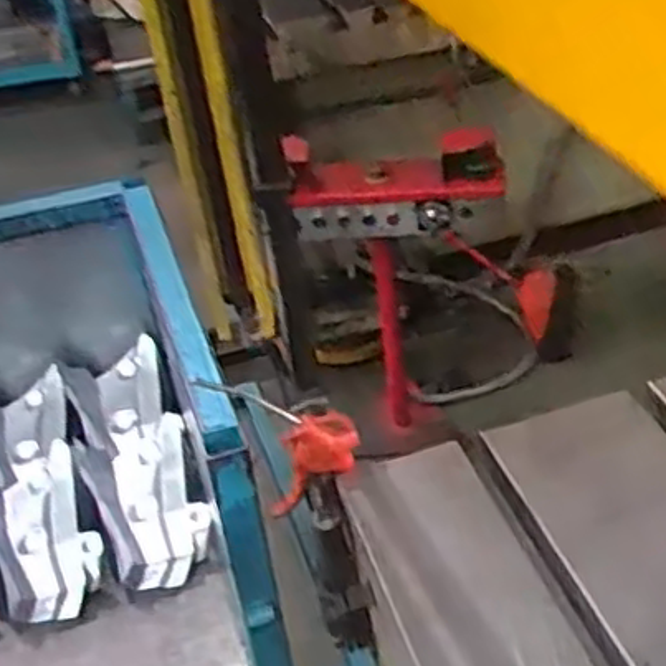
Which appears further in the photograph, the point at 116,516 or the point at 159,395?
the point at 159,395

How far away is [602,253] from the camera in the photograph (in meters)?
2.280

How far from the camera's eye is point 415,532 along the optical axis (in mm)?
786

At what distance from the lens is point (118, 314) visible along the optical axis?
131.0 centimetres

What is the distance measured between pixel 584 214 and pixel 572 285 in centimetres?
19.3

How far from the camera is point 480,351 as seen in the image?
229.3 centimetres

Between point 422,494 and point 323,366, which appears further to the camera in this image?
point 323,366

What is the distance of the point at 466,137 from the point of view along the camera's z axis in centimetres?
162.7

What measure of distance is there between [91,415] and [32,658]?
1.110ft

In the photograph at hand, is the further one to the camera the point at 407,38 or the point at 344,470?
the point at 407,38

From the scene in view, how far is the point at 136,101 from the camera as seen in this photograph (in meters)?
2.803

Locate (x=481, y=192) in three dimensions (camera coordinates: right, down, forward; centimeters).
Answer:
(25.5, -24.1, 167.4)

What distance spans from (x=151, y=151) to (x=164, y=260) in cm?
158.2

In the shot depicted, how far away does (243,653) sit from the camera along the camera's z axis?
1114mm

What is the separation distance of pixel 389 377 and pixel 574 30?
167.5 cm

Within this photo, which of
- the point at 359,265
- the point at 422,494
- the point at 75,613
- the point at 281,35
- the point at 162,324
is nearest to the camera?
the point at 422,494

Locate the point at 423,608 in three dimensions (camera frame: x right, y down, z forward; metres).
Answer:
(0.067, 0.202, 0.717)

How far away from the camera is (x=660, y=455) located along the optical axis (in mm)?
772

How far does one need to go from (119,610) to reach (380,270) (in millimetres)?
1123

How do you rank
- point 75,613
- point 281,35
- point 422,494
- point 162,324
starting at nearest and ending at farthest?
1. point 422,494
2. point 75,613
3. point 162,324
4. point 281,35

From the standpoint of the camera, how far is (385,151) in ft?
6.292

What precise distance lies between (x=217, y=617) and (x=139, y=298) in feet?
1.372

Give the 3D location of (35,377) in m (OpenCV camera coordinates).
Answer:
(-0.404, 0.061, 1.350)
